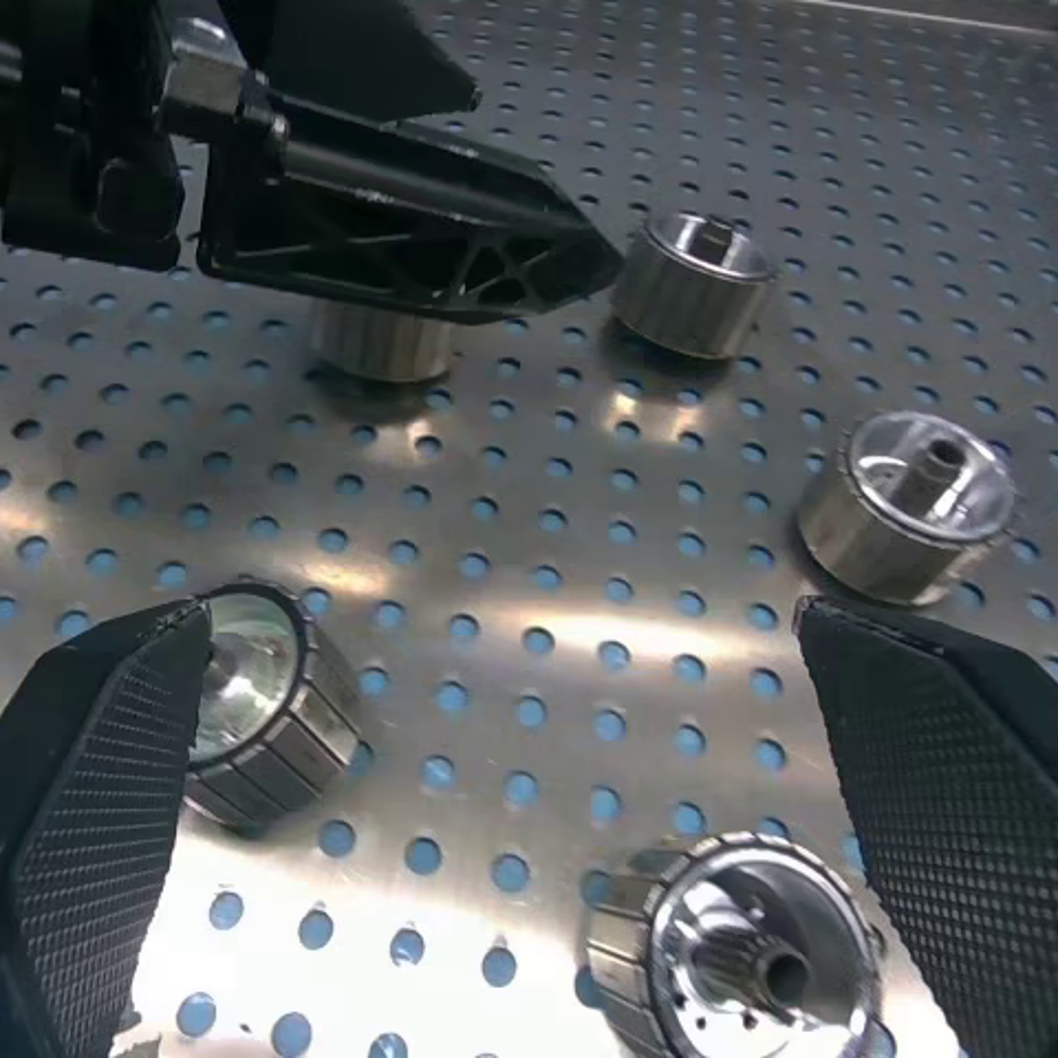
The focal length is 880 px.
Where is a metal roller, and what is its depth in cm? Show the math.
Position in the image: (911, 501)
Opposite edges: (833, 577), (973, 437)
Size in pixels = √((973 - 833)² + (577 - 437)²) = 198 px
True size ≈ 4.2 cm
Distance from the camera = focal length × true size / size in pixels = 880 × 4.2 / 198 = 18.7 cm
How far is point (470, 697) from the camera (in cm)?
17.2
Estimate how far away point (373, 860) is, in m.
0.153
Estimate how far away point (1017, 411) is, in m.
0.232
